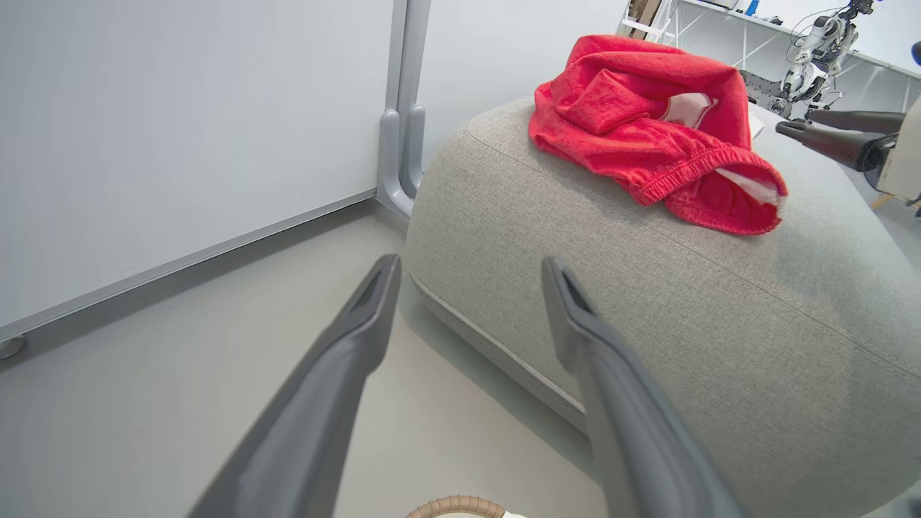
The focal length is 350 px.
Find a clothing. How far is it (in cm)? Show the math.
Location: (641, 112)
Edge pixels: (640, 203), (694, 55)
Span in the image = sqrt((694 - 640)**2 + (203 - 55)**2) = 158 px
Real span ~ 12.8 cm
Depth = focal length * real span / span in the image = 350 * 12.8 / 158 = 28.4 cm
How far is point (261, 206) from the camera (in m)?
0.528
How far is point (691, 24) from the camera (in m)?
3.128
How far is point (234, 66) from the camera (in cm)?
40.0
